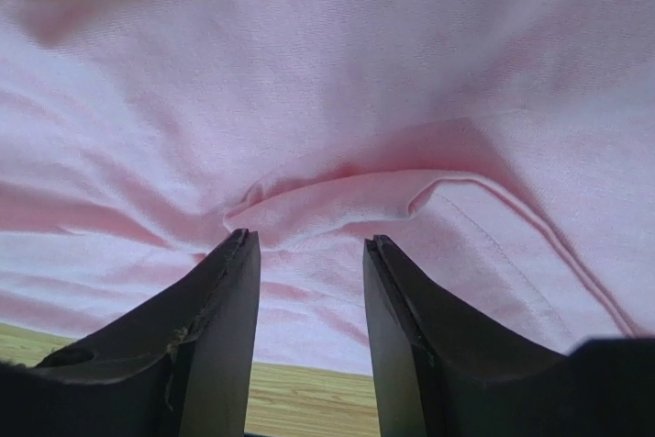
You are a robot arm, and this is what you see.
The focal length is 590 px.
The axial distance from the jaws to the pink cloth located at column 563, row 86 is 3.6cm.
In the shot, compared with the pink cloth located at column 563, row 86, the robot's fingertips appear lower.
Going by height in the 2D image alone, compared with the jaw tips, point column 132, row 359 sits lower.
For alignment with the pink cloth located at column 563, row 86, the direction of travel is right.
